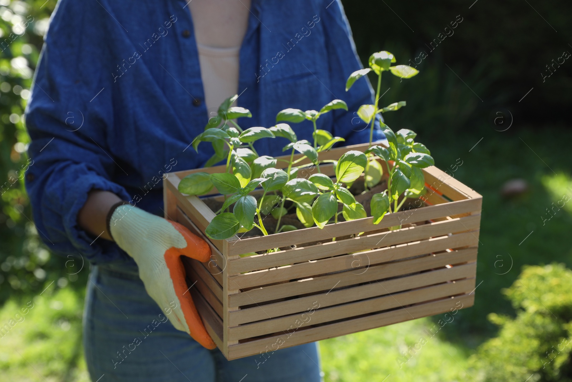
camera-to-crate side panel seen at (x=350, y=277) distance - 1082 mm
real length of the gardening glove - 219 mm
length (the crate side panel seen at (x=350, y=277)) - 322 mm
